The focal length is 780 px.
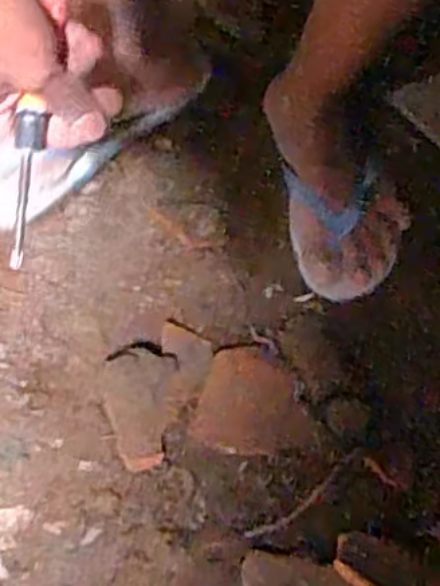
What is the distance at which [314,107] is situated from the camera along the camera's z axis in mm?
742

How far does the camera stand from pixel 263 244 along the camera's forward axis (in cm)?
70.9

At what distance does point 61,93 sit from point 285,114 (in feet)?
1.18

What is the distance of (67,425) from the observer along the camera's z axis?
619mm

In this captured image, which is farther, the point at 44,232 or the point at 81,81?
the point at 44,232

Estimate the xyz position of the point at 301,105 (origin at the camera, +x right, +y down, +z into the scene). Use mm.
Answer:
(79, -182, 743)

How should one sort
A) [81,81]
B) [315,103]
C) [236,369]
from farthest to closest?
[315,103] → [236,369] → [81,81]

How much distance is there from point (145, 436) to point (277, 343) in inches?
5.22

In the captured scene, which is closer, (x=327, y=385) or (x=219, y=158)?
(x=327, y=385)

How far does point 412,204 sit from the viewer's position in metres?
0.71

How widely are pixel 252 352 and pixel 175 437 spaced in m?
0.10

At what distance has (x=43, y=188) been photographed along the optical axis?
66.9 cm

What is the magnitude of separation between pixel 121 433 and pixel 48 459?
0.06 meters

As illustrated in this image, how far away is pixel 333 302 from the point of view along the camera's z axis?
675 millimetres

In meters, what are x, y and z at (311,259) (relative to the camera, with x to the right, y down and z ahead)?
(0.081, -0.030, 0.689)

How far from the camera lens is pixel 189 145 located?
0.76 metres

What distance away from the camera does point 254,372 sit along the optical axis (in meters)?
0.65

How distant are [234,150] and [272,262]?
13.2cm

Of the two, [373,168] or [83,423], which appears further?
[373,168]

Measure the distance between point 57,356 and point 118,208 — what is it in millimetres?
158

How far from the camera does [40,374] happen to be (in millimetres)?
639

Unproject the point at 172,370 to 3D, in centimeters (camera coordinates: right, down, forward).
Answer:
(-3.8, 6.1, 64.2)

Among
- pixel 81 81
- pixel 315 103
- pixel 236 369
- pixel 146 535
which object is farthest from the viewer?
pixel 315 103
